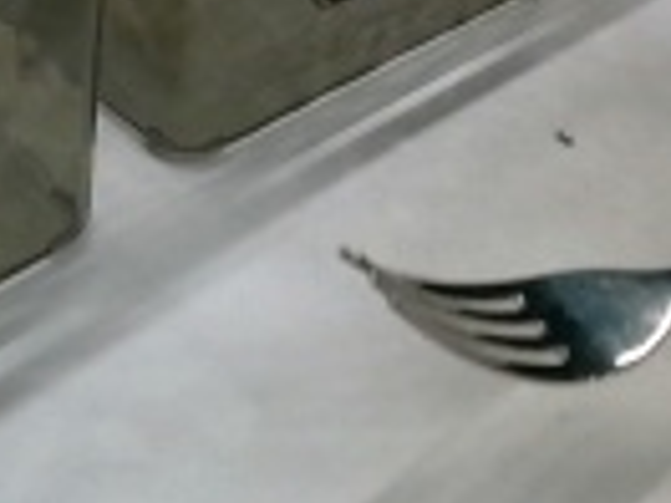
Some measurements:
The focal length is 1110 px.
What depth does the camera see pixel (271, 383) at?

Approx. 8.2 inches

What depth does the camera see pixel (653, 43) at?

Approx. 12.8 inches

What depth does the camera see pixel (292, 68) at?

Approx. 10.1 inches

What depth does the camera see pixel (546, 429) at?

Approx. 8.4 inches

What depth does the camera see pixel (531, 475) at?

Approx. 8.1 inches

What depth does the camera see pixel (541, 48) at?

Approx. 12.3 inches

